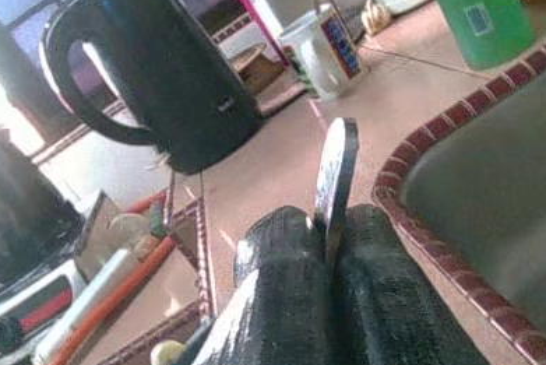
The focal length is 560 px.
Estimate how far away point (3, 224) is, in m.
0.85
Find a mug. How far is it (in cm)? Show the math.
Location: (316, 42)
Edges: (298, 69), (348, 38)
Size in pixels = sqrt((348 - 298)^2 + (69 - 38)^2) = 59 px
Real size ≈ 6.9 cm
Distance = focal length * real size / size in pixels = 560 * 6.9 / 59 = 65.5 cm
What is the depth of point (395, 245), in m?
0.08
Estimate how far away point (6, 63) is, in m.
1.15
